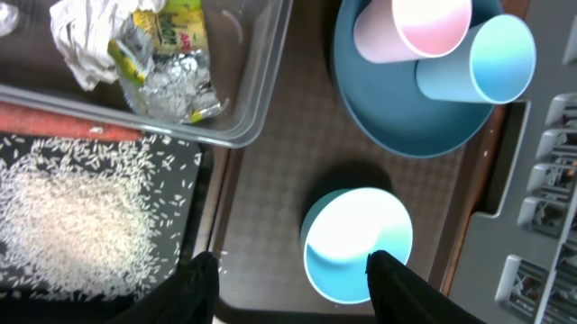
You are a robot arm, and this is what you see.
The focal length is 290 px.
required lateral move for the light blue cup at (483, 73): right
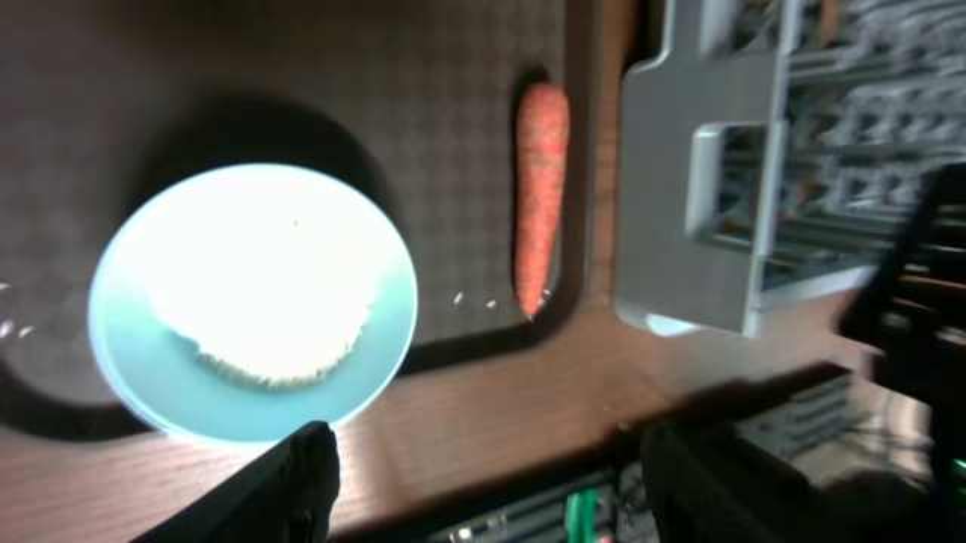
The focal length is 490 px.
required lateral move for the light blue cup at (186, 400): left
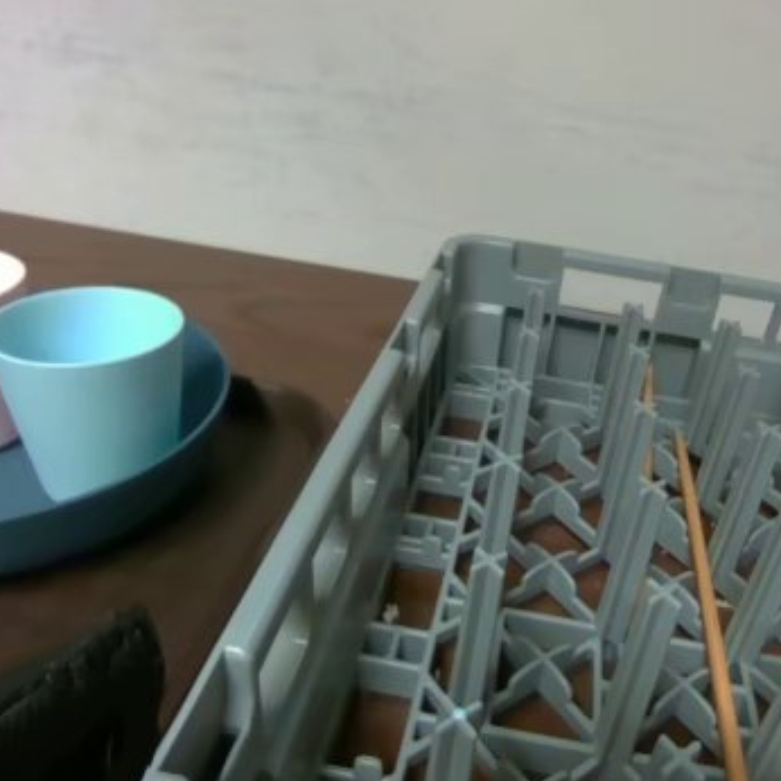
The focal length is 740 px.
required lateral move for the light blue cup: left
